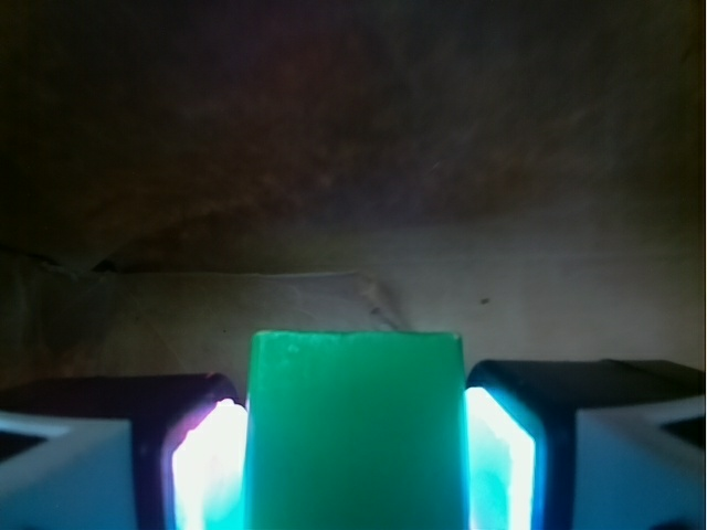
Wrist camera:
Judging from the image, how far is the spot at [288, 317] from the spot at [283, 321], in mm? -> 3 millimeters
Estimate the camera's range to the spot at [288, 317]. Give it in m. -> 0.145 meters
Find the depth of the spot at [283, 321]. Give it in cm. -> 14.5 centimeters
